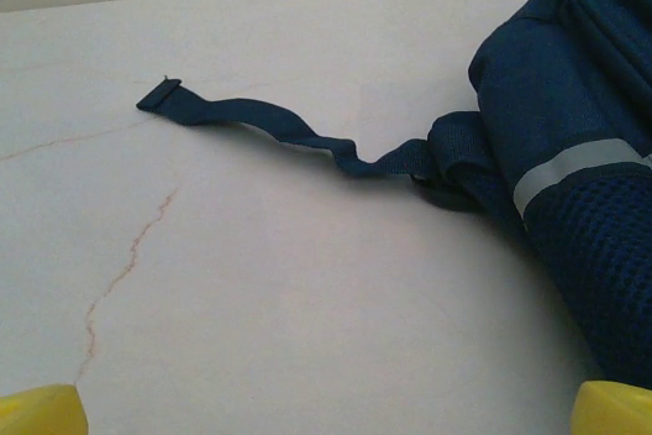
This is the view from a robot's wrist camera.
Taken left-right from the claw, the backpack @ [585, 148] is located 3.1 in right.
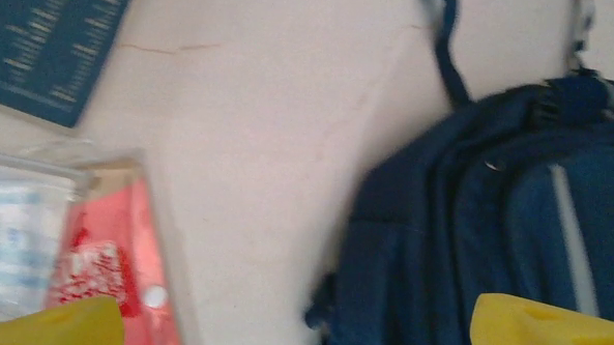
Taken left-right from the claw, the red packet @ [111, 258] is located 4.1 in left.
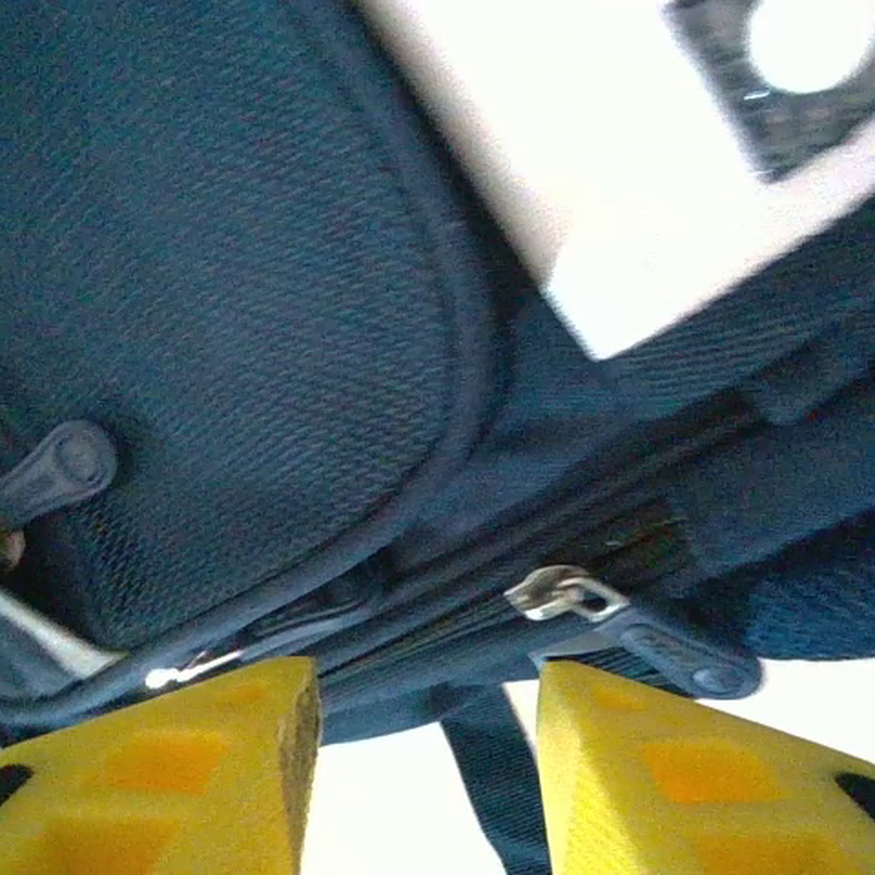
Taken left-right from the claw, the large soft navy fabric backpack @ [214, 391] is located 1.4 in left.
